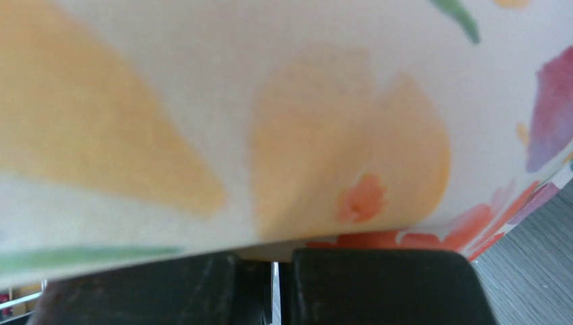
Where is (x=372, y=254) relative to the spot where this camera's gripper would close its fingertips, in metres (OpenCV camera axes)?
(0.014, -0.008, -0.115)

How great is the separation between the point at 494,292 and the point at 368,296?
7.77 inches

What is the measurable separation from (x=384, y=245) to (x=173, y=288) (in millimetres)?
55

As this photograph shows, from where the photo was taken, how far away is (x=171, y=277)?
33mm

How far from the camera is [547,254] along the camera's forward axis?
15.7 cm

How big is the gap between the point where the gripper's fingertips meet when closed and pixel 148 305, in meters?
0.119

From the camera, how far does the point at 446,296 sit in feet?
0.103

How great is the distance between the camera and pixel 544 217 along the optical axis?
15.6 centimetres

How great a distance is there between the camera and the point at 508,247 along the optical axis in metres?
0.169

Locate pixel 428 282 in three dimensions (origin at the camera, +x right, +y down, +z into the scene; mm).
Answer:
(16, 13, 33)

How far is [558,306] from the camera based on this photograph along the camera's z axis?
156 millimetres

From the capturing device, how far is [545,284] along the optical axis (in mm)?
159

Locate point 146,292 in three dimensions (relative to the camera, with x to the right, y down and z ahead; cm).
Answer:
(-1.5, 1.4, 3.2)

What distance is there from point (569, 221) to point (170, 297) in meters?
0.200

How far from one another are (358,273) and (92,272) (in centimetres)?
3.0

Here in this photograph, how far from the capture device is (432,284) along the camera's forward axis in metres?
0.032

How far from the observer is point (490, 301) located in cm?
17.9

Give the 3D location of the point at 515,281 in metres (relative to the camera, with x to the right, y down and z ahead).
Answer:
(0.136, 0.067, 0.169)
